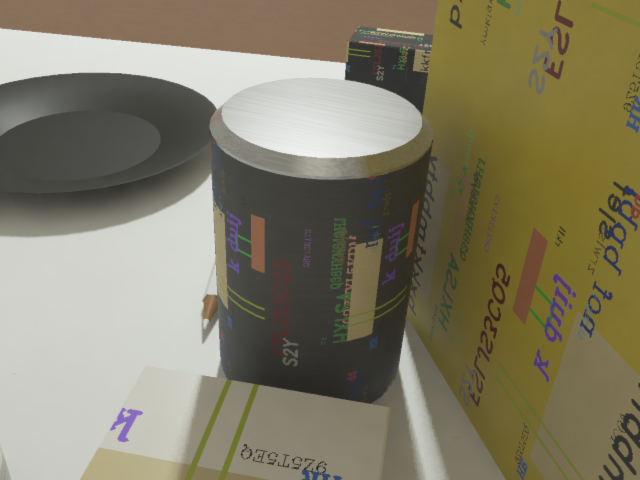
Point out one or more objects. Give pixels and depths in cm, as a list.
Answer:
- can [316,233]: 20.6 cm

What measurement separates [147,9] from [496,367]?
3781mm

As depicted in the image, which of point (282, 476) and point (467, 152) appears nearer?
point (282, 476)

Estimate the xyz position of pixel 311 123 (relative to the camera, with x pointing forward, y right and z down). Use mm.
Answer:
(216, -3, -37)

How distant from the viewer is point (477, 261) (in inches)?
9.38

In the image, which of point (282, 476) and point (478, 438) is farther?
point (478, 438)

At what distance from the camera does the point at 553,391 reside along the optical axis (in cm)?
20.2

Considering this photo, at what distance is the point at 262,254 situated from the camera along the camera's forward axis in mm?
216

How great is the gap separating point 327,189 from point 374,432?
8.1 centimetres

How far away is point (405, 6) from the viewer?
3.953 metres

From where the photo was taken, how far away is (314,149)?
0.201 m

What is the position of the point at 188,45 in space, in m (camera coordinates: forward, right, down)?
(3.174, -0.616, -0.910)

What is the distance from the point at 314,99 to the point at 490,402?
12.3 cm

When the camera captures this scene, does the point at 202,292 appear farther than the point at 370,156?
Yes

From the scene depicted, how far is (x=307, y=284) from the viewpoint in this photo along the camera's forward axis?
0.711 feet

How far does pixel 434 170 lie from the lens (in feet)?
0.863

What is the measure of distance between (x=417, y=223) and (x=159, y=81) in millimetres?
324

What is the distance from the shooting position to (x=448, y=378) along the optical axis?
0.273 meters
